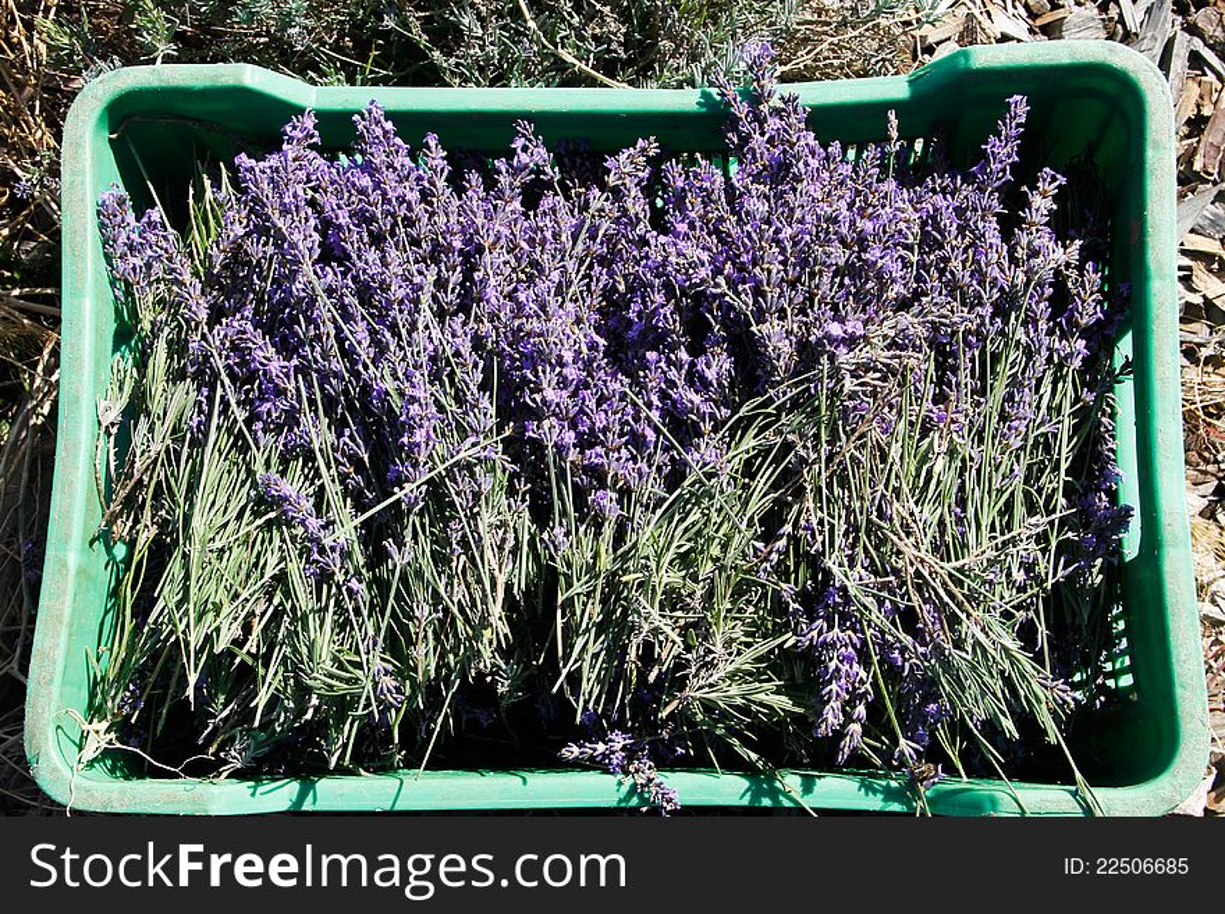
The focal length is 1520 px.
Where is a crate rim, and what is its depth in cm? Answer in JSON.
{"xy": [593, 785], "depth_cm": 78.9}
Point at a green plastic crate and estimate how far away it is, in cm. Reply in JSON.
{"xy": [929, 100], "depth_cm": 82.3}
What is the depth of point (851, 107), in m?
0.83
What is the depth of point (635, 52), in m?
0.94
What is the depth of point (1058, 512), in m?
0.79
